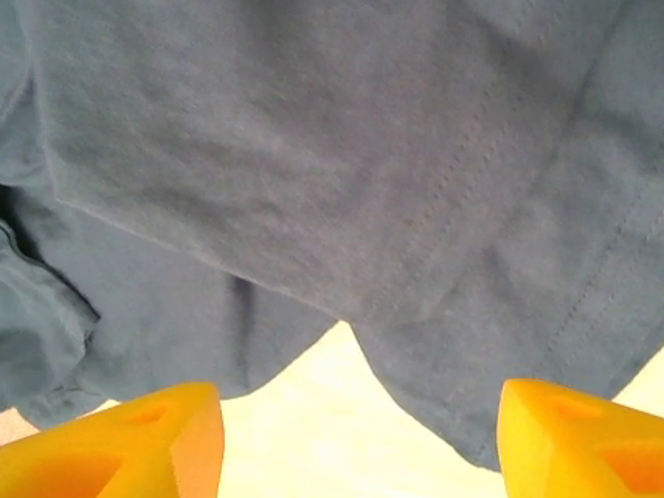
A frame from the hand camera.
(1) The cloth at (464, 83): still ahead of the fingertips after they advance 5 centimeters in the direction they face? (Y/N)
Solution: Y
(2) For alignment with the cloth at (464, 83), would you move the gripper left or right?
Solution: Right
